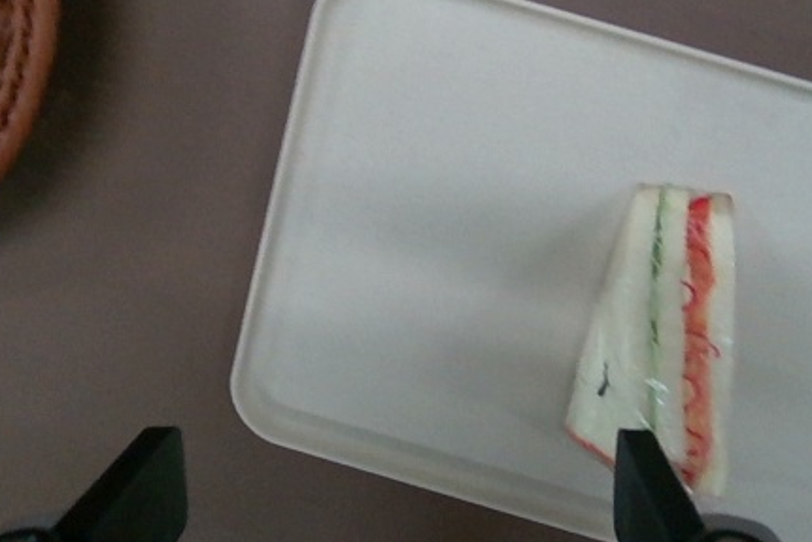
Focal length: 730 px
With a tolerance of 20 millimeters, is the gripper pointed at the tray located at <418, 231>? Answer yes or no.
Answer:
Yes
